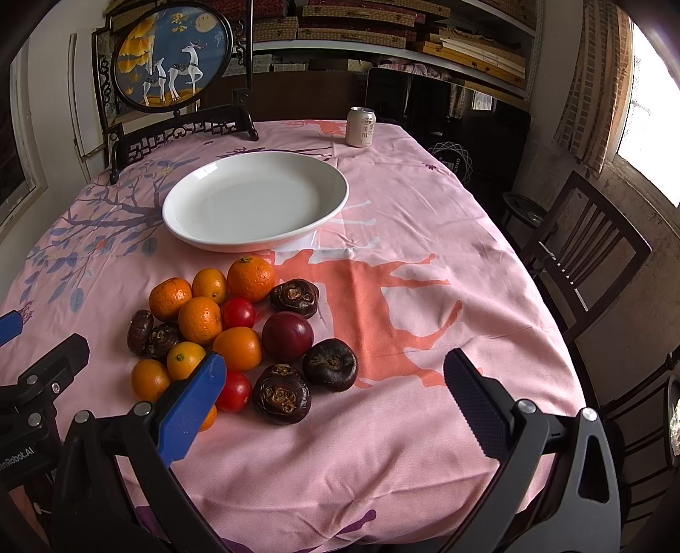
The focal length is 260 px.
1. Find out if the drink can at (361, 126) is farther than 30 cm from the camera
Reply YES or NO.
YES
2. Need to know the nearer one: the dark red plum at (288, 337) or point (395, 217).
dark red plum at (288, 337)
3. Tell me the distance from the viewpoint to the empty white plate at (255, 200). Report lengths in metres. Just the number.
0.347
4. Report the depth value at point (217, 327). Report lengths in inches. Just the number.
7.5
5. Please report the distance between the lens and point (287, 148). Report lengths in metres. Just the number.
0.500
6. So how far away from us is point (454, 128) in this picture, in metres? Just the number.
1.084
